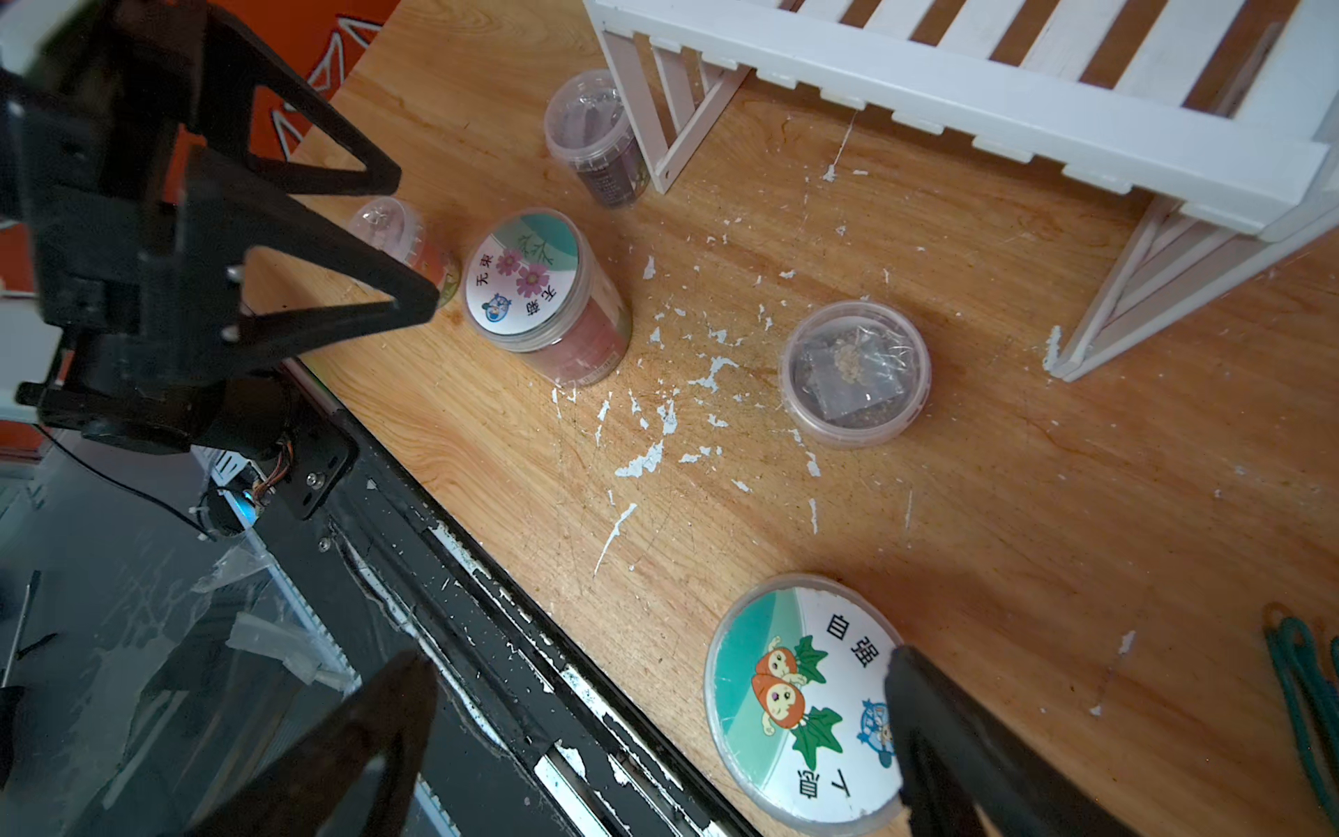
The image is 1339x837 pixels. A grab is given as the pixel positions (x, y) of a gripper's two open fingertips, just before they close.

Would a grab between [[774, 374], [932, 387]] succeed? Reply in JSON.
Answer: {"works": true}

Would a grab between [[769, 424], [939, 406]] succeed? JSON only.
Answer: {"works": true}

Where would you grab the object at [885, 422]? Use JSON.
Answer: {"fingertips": [[766, 373], [938, 416]]}

